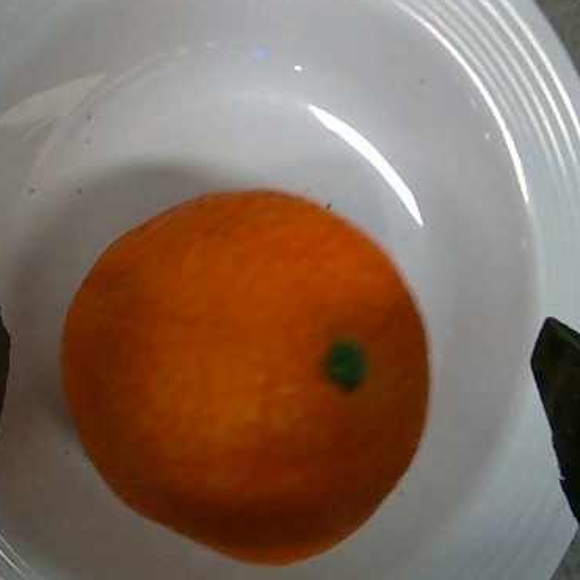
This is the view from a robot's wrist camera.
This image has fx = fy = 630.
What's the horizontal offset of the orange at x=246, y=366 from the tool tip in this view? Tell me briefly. Probably 0.4 centimeters left.
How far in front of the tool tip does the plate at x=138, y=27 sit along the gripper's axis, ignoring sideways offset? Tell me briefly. Approx. 7.4 centimeters.
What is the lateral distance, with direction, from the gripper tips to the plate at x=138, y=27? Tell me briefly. Estimate: 2.6 centimeters left.
